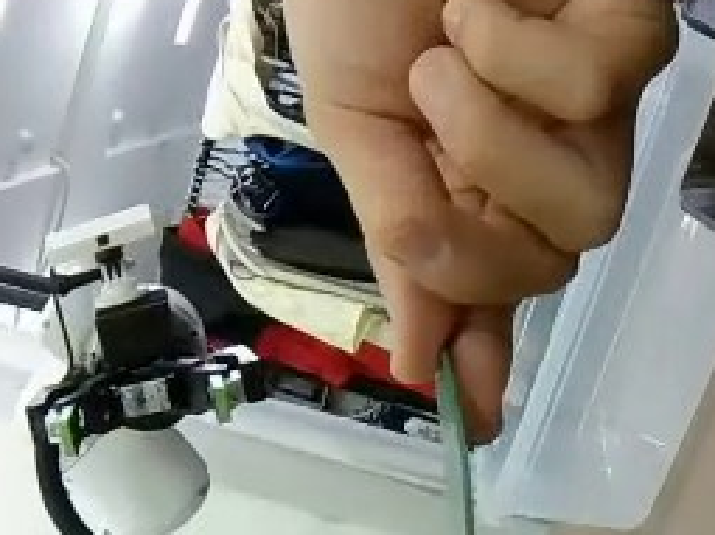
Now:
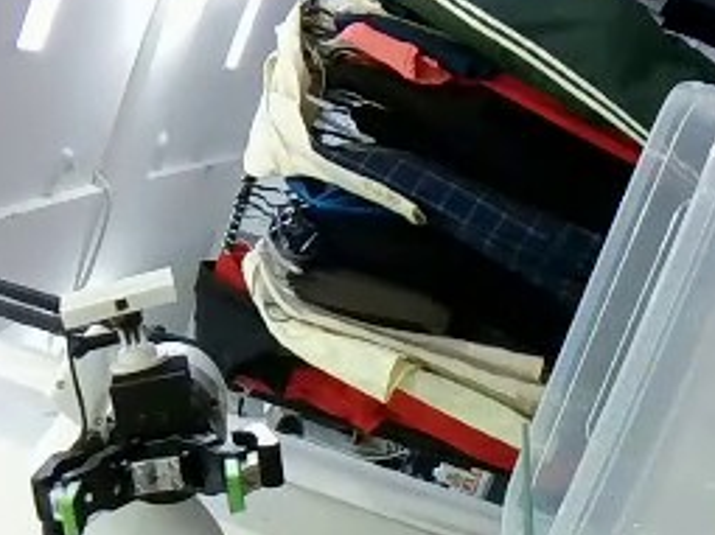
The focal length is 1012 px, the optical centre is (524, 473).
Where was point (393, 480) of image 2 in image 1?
[365, 433]
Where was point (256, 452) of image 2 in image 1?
[238, 369]
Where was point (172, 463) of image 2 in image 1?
[159, 385]
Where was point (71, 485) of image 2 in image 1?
[65, 409]
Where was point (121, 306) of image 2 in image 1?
[103, 242]
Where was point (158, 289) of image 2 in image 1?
[136, 224]
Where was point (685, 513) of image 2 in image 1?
[644, 401]
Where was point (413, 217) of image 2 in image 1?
hidden
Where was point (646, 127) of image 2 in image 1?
hidden
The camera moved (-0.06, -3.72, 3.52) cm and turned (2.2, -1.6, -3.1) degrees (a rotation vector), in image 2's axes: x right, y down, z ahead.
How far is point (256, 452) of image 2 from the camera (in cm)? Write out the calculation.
Same point in image 1: (238, 369)
Lens distortion: too large to triangulate
Estimated depth ≈ 59.4 cm
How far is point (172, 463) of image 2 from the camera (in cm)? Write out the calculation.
Same point in image 1: (159, 385)
Lens distortion: too large to triangulate
Estimated depth ≈ 58.7 cm
